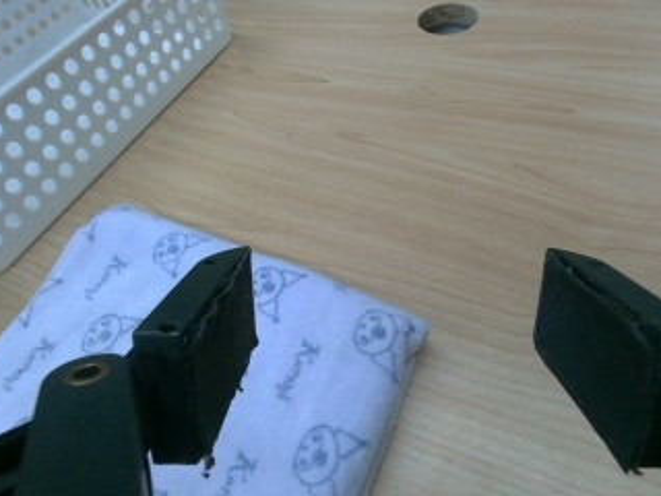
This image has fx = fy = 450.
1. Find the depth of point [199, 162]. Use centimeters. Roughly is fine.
31 cm
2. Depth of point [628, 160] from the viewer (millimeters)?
245 mm
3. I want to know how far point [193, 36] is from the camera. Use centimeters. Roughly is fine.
36 cm
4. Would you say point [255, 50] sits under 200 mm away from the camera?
no
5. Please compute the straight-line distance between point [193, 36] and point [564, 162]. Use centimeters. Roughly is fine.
29 cm
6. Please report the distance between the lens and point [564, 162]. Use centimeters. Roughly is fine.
25 cm
